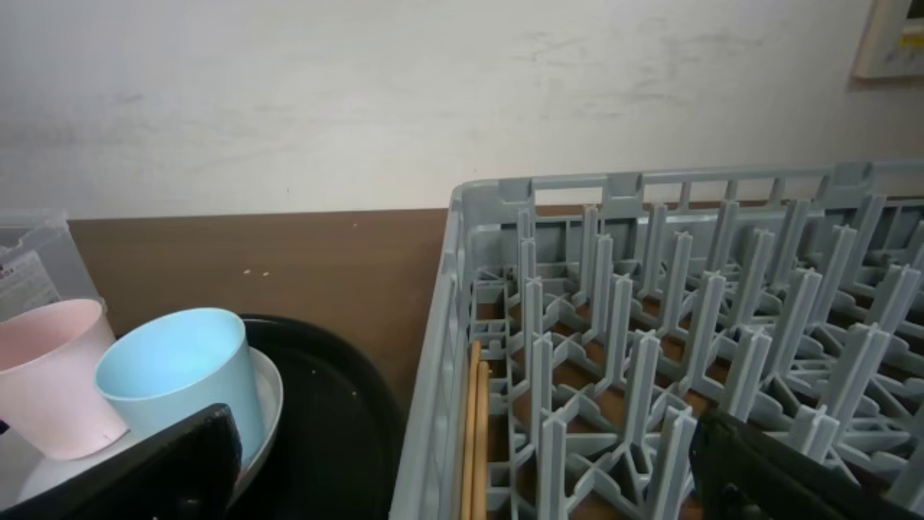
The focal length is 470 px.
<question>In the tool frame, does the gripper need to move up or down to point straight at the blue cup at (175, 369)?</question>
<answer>down</answer>
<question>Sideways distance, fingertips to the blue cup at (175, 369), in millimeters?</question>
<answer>174 millimeters to the left</answer>
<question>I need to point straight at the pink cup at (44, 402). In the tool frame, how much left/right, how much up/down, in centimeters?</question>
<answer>23.7 centimeters to the left, 11.3 centimeters down</answer>
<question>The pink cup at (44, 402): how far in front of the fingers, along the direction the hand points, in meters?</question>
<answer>0.133 meters</answer>
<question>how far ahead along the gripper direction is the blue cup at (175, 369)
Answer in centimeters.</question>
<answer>15.8 centimeters</answer>
